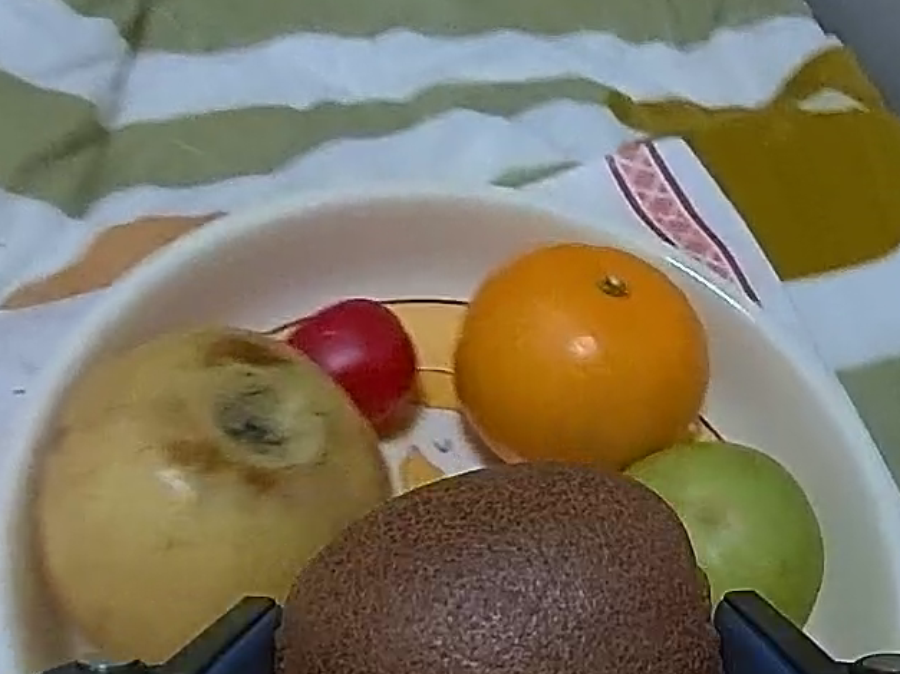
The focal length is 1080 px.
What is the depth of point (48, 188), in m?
0.520
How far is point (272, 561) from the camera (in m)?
0.179
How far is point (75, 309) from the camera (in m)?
0.290
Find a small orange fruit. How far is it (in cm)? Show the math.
Location: (577, 349)
Endpoints: (456, 344), (708, 365)
Apparent size = √((708 - 456)² + (365 - 344)²) = 253 px
Actual size ≈ 5.7 cm
Depth = focal length · actual size / apparent size = 1080 · 5.7 / 253 = 24.3 cm
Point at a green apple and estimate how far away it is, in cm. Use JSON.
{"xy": [754, 529], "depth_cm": 21.0}
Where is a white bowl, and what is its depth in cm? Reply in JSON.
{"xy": [418, 251], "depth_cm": 27.5}
